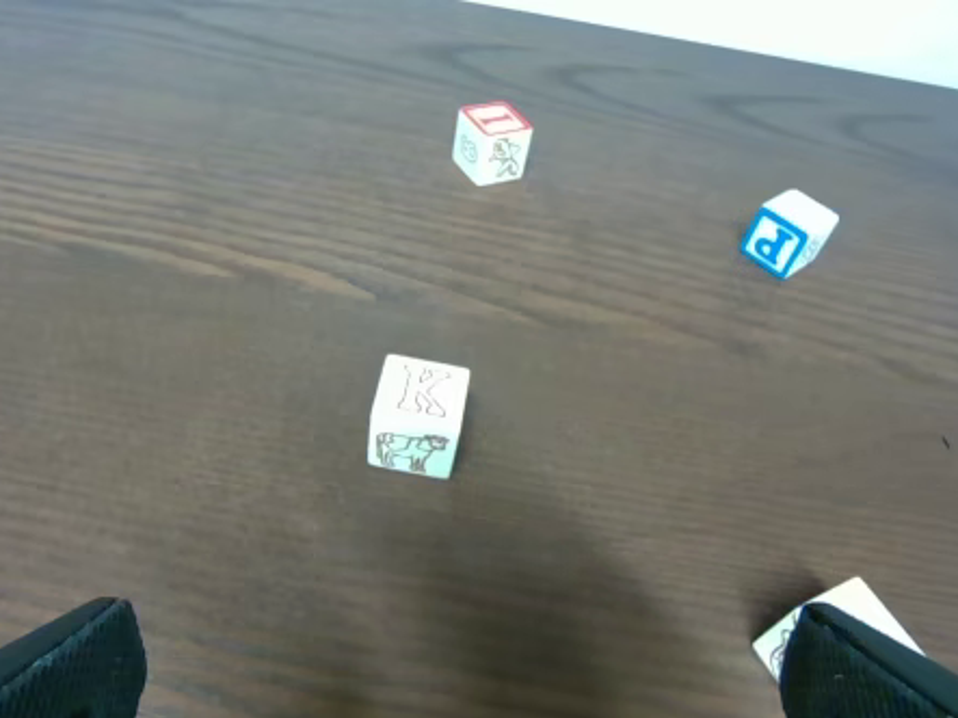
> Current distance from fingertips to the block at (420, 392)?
~149 mm
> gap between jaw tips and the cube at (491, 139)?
~308 mm
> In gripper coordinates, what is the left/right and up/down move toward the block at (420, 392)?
left by 12 mm and down by 34 mm
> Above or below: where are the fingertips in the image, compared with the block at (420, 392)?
below
